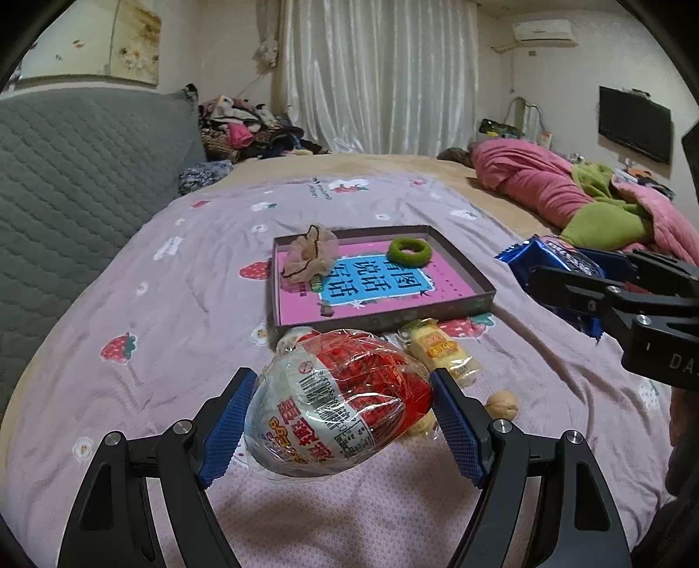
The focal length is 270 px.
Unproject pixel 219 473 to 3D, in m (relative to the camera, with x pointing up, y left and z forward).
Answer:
(-0.054, 0.039, 0.064)

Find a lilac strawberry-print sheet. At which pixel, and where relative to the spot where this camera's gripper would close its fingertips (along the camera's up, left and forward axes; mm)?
(174, 306), offset (25, 254, 215)

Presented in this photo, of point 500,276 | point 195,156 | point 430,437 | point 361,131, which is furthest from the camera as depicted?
point 361,131

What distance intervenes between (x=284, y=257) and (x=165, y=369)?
272mm

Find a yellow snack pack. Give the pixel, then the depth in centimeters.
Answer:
(441,349), 26.4 centimeters

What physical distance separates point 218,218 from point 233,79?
230.0 centimetres

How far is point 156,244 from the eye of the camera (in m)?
0.495

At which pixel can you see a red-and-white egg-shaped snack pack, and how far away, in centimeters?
(336, 402), 8.1 centimeters

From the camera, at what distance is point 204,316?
13.07 inches

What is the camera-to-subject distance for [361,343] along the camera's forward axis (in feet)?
0.328

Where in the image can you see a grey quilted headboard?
(78, 174)

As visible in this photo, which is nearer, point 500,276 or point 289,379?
point 289,379

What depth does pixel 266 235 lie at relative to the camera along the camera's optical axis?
517mm

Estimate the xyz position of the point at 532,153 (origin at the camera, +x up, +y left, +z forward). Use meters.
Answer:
(0.546, -0.699, 0.716)

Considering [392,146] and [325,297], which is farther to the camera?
[392,146]

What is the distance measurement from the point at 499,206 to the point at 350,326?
2.496 feet

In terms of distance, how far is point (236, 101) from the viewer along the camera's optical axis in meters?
1.516

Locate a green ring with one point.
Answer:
(409, 251)

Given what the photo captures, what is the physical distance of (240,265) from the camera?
17.29 inches

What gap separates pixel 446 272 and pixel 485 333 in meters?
0.142

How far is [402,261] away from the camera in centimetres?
43.6

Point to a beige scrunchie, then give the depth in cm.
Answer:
[310, 255], 40.4 cm

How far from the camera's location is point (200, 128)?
130.0 centimetres
